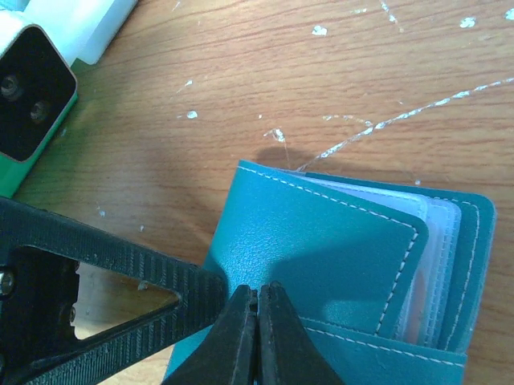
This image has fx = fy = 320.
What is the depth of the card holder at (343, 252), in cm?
9.7
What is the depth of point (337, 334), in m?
0.09
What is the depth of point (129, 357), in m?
0.09
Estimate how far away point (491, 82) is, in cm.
9.7
